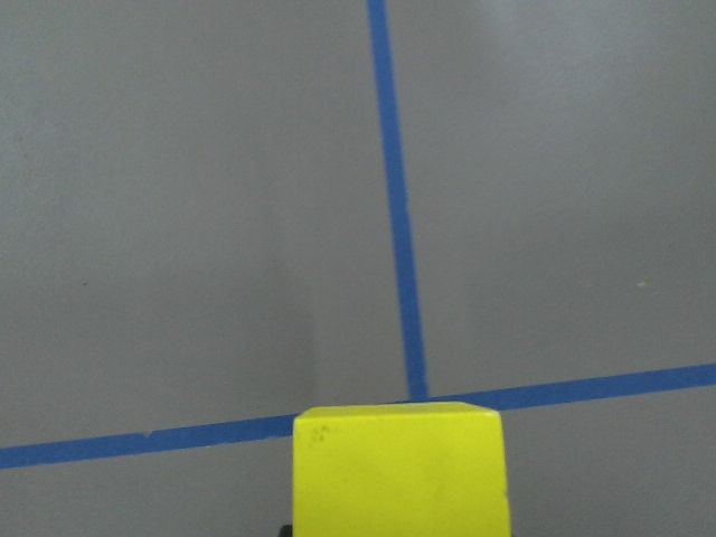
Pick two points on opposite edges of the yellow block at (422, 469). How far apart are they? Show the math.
Real span ≈ 5.3 cm
Edge pixels: (294, 469), (505, 469)
Apparent span = 505 − 294 = 211 px
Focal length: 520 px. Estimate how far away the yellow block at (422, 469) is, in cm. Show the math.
Depth = focal length × real span / apparent span = 520 × 5.3 / 211 = 13.1 cm
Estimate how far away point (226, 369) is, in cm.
25.9
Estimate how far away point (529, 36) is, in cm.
28.5
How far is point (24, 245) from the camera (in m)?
0.274
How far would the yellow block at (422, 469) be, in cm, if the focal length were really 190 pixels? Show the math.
Depth = focal length × real span / apparent span = 190 × 5.3 / 211 = 4.8 cm
